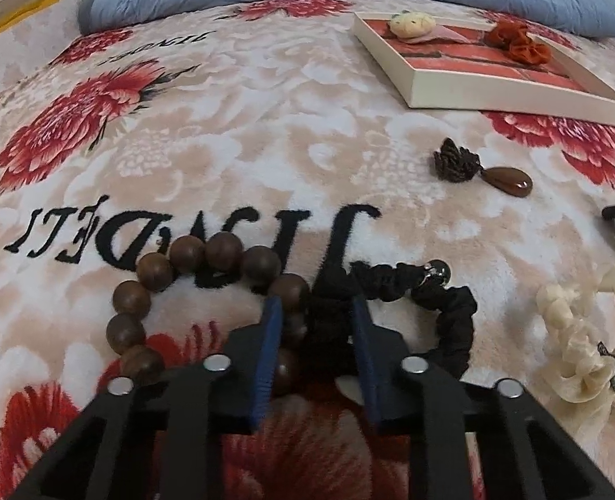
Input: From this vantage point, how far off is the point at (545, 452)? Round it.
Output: Approximately 5 cm.
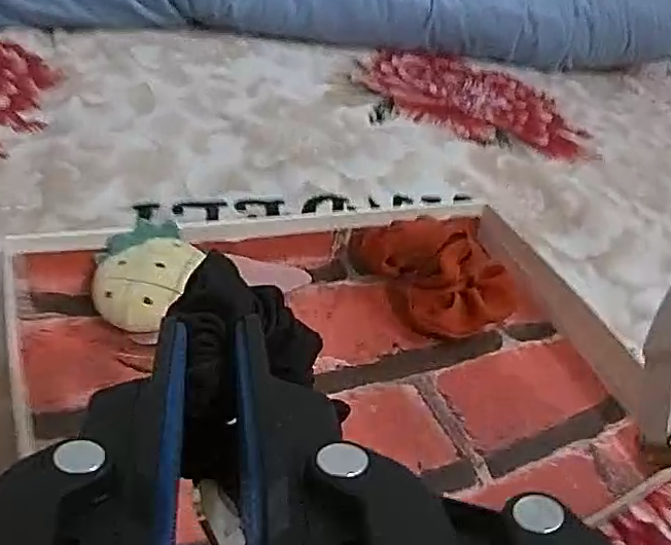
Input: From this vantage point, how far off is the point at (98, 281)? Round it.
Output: Approximately 31 cm.
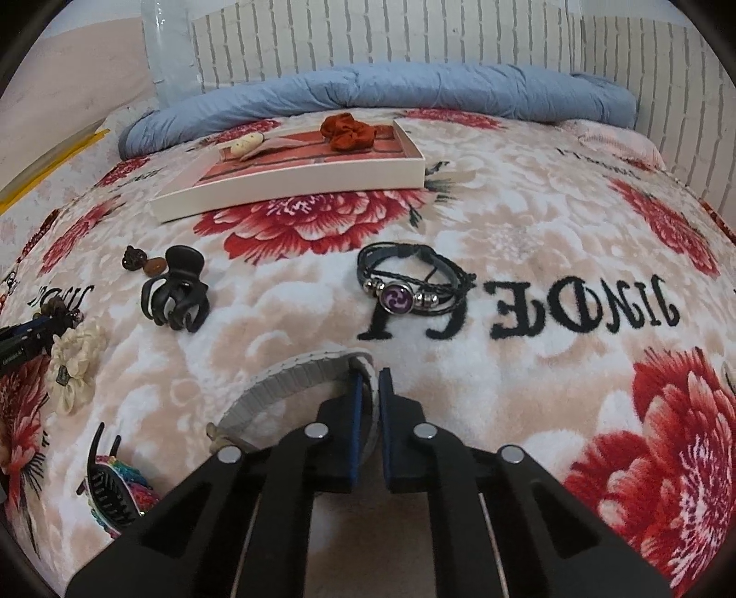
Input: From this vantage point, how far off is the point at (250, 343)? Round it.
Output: Approximately 15 cm.
